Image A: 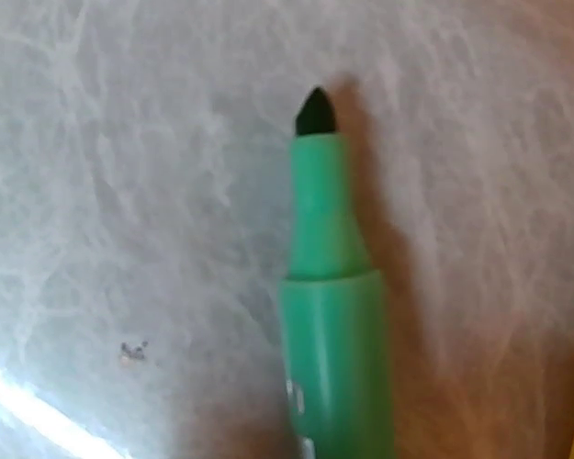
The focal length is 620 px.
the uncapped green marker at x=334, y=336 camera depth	3.3 inches.
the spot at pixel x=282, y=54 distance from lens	3.8 inches.
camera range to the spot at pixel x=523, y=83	3.7 inches.
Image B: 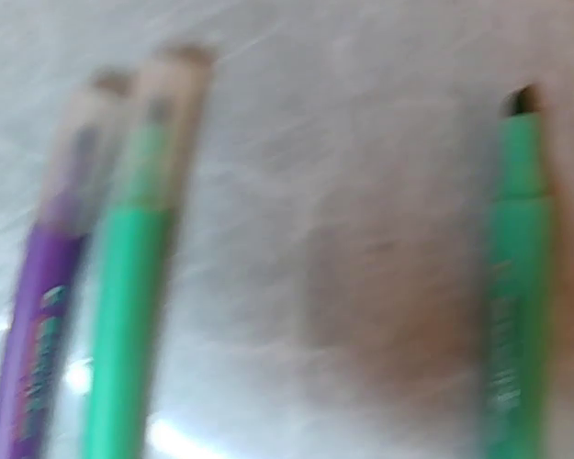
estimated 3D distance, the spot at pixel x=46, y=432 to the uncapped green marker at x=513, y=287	5.2 inches.
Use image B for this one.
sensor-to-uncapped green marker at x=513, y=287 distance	5.4 inches.
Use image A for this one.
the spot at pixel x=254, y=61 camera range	3.8 inches.
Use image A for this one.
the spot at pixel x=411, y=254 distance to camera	3.8 inches.
